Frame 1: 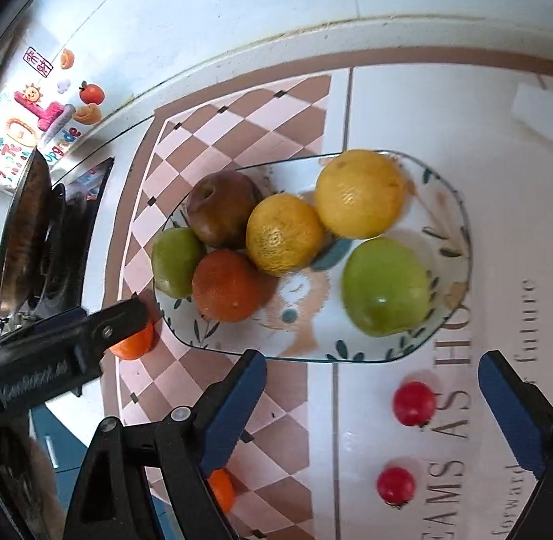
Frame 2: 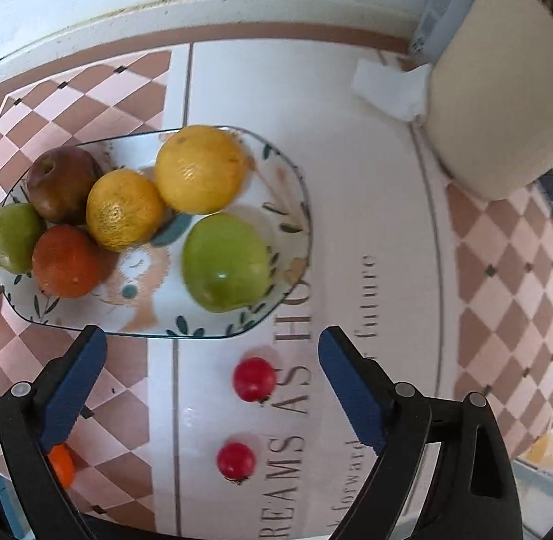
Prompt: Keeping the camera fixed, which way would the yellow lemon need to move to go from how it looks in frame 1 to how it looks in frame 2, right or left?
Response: left

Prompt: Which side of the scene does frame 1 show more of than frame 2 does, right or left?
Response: left

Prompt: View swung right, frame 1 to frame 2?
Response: yes

